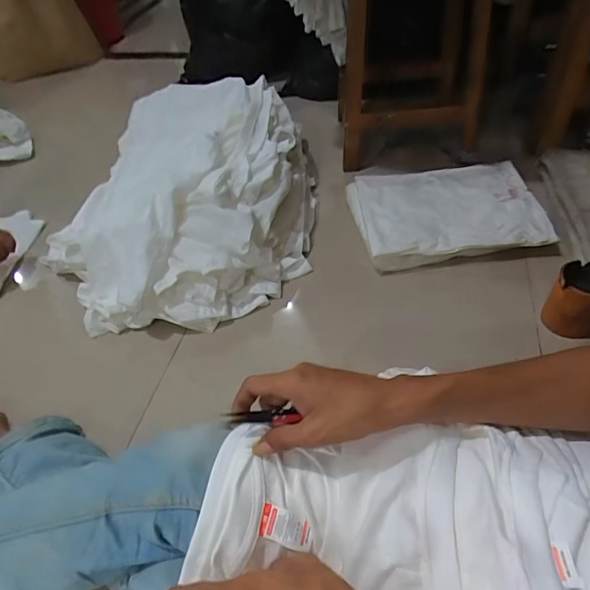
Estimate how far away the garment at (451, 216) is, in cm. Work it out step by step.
Endpoints: (356, 226), (534, 195)
True size ≈ 36.1 cm
Apparent size = √((534 − 356)² + (226 − 195)²) = 181 px
Focal length ≈ 430 px
Distance = focal length × true size ÷ apparent size = 430 × 36.1 ÷ 181 = 85.8 cm
